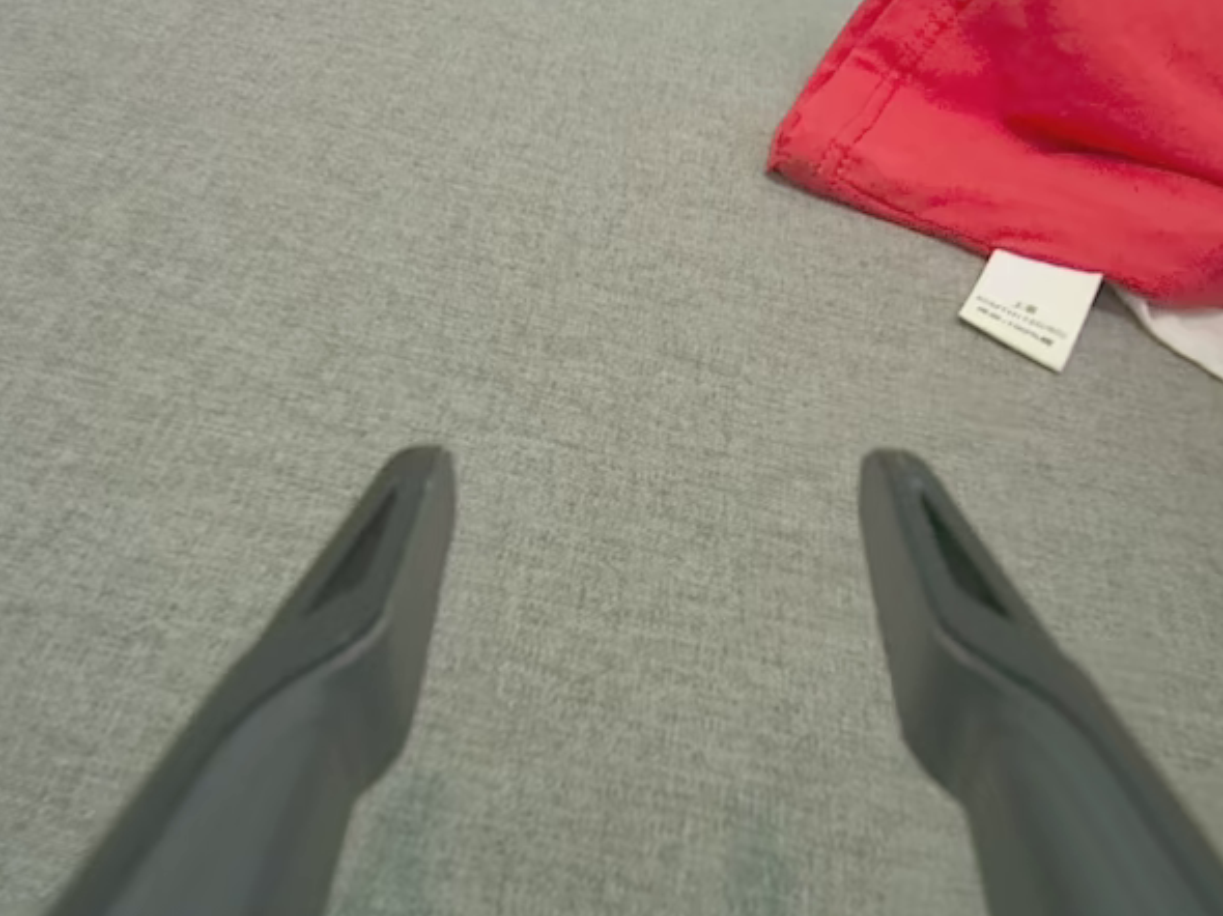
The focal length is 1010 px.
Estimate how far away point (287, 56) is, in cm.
24.9
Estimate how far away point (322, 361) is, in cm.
18.3
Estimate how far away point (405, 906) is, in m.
0.130
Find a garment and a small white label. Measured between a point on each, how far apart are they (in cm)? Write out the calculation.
Garment: at (1192, 133), depth ≈ 26.5 cm
Small white label: at (1027, 305), depth ≈ 23.3 cm
Offset across the image ≈ 7.6 cm
Depth offset = 26.5 − 23.3 = 3.2 cm
Distance = √(offset across the image² + depth offset²) = √(7.6² + 3.2²) = 8.2 cm
